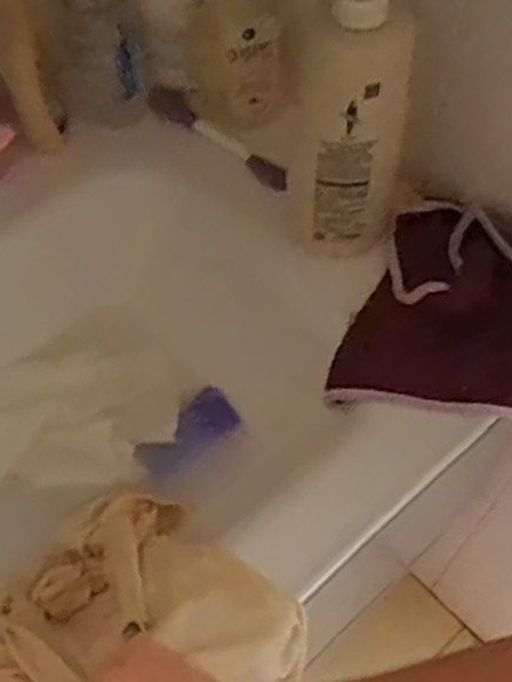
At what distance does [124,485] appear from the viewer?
72.0 cm

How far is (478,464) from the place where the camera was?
97.7 cm

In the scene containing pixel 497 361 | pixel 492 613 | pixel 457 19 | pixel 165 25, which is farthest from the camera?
pixel 492 613

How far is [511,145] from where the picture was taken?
594mm

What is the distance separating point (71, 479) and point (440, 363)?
33.1cm

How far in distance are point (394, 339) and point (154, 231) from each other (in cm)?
27.1

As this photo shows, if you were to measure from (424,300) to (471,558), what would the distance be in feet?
1.782

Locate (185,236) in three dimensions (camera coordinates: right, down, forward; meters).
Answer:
(-0.066, -0.097, 0.792)

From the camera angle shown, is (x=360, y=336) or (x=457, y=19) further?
(x=360, y=336)

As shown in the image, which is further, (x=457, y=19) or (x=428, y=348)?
(x=428, y=348)

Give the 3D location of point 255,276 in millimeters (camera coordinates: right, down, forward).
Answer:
(0, -61, 793)

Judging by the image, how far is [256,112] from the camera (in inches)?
28.83

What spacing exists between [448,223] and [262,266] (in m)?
0.184

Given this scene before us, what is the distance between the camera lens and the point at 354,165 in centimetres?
59.4

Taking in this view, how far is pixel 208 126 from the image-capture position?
74.9cm

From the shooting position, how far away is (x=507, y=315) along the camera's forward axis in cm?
62.7

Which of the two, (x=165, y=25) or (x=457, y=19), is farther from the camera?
(x=165, y=25)

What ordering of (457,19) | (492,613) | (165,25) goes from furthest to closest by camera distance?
(492,613) > (165,25) > (457,19)

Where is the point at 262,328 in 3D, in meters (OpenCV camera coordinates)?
(0.006, -0.011, 0.804)

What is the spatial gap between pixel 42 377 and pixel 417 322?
1.101ft

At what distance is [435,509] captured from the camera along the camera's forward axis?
106.2 cm

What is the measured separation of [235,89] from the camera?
28.66 inches

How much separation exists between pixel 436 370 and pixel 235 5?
1.100 feet
